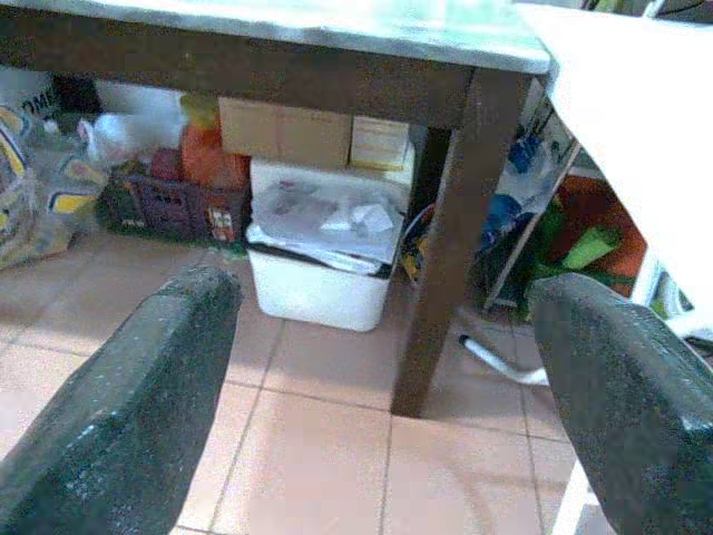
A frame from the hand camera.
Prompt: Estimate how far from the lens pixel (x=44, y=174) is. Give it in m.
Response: The camera is 1.038m from pixel (x=44, y=174).

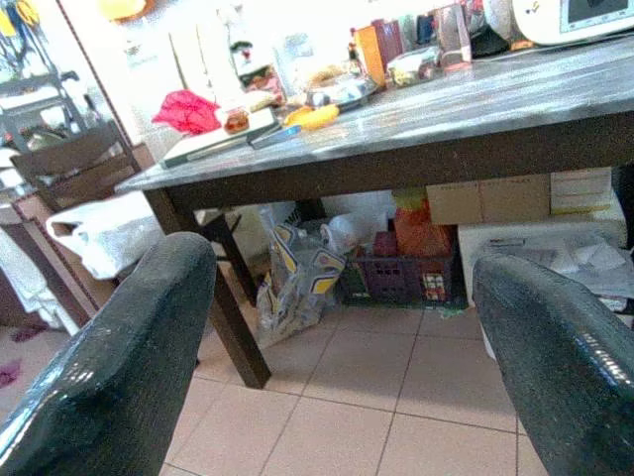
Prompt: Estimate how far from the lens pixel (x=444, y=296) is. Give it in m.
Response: The camera is 1.281m from pixel (x=444, y=296).

